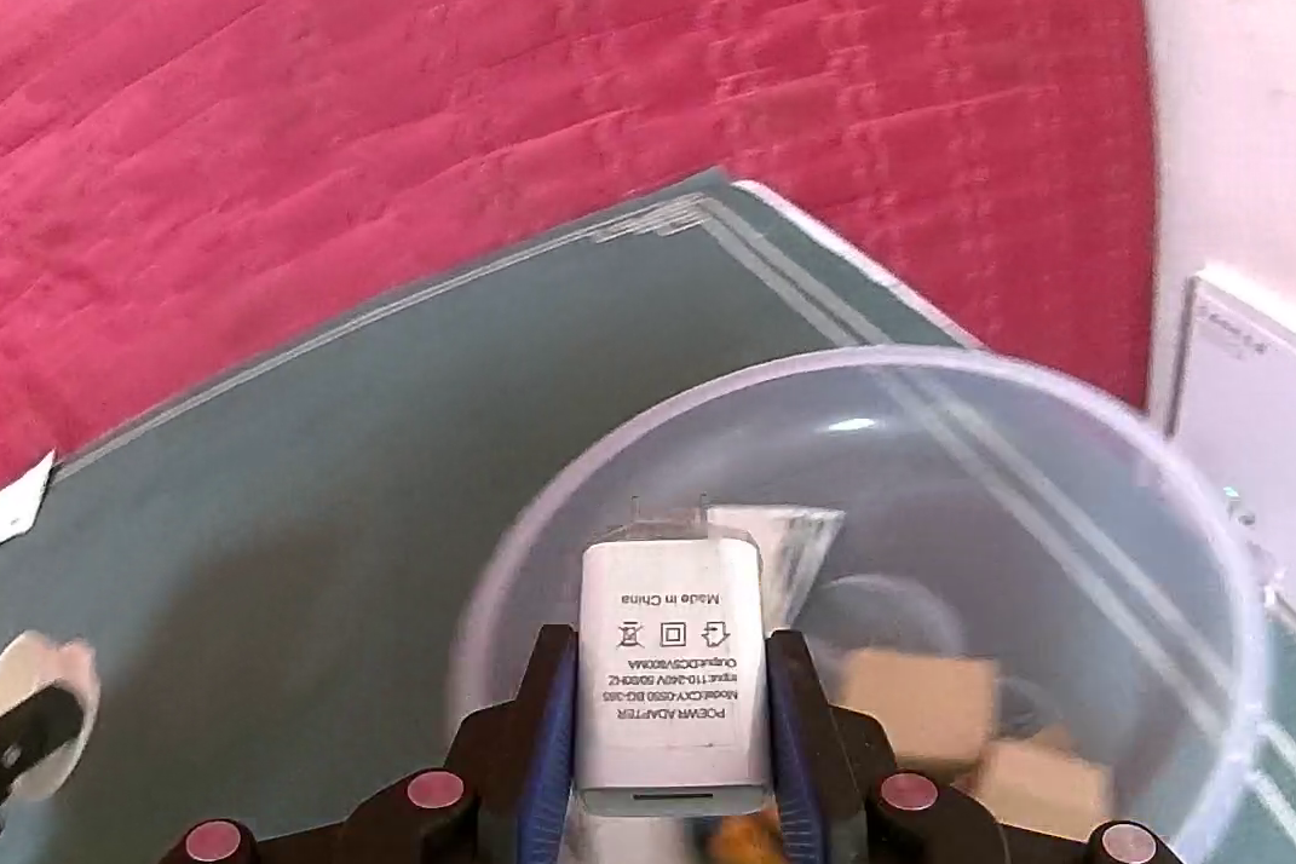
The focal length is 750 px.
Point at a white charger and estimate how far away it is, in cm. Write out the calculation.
Position in the image: (674, 730)
Opposite edges: (580, 664), (764, 664)
Size in the image = 764 − 580 = 184 px
Actual size ≈ 2.8 cm
Depth = focal length × actual size ÷ size in the image = 750 × 2.8 ÷ 184 = 11.4 cm
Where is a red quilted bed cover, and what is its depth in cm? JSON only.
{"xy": [150, 3], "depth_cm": 37.4}
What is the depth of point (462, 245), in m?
0.548
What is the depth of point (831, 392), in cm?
27.2
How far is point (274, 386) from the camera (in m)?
0.477
